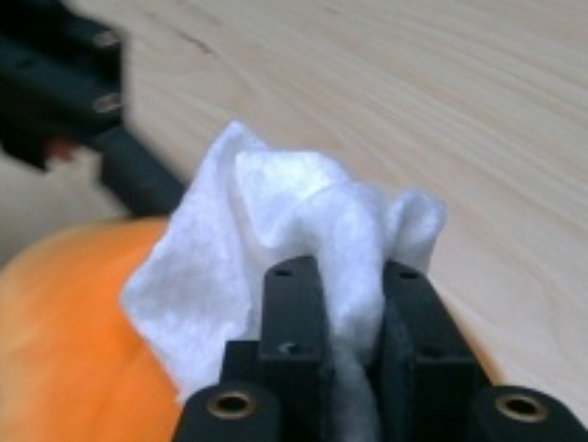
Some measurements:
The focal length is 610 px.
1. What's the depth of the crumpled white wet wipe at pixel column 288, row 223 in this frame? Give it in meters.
Around 0.103 m
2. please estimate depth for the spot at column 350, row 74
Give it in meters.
Around 0.349 m
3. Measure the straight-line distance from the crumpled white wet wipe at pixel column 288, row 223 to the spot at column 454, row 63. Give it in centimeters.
Around 26.7 cm
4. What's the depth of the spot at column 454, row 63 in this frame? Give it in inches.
Around 13.4 in
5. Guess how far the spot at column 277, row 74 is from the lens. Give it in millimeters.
Around 362 mm
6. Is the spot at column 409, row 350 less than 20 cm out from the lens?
Yes
